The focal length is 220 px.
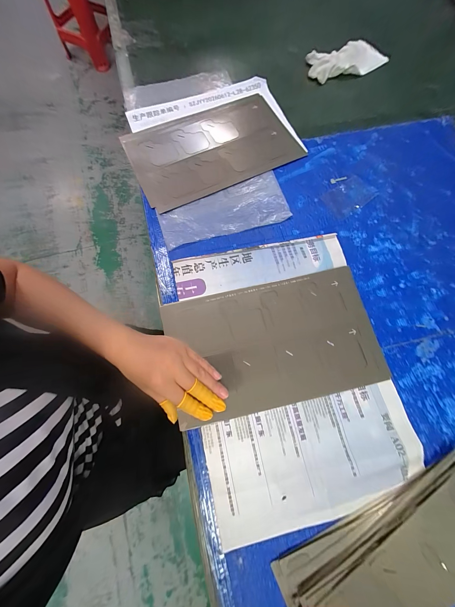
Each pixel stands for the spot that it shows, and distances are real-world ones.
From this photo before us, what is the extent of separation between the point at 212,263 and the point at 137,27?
619mm

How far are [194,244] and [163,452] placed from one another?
39.6cm

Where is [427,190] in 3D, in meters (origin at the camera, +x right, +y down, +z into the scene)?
(0.363, -0.204, 0.391)

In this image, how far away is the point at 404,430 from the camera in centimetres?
28.3

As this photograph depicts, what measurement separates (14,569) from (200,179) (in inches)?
18.93

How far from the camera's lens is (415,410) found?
29.7 centimetres

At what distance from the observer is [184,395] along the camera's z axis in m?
0.27

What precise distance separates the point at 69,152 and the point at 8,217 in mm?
537

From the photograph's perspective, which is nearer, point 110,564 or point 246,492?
point 246,492

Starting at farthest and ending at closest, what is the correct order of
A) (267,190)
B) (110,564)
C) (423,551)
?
(110,564), (267,190), (423,551)

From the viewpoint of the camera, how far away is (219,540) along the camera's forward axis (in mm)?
257

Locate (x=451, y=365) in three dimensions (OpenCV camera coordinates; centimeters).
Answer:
(32.5, 9.0, 31.2)

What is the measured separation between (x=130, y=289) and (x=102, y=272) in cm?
18.4

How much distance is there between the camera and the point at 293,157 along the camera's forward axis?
401mm

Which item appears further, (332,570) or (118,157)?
(118,157)

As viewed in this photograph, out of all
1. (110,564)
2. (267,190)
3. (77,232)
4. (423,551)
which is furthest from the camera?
(77,232)

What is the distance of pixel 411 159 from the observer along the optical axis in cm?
40.5

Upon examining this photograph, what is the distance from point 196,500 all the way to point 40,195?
1.69 m

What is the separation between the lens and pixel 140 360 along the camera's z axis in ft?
0.88

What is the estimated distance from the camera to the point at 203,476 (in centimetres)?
27.5

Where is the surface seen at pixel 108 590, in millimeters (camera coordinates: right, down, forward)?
(-447, 1074, 809)

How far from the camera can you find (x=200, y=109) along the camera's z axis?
43.4 centimetres

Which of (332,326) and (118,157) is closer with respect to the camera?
(332,326)
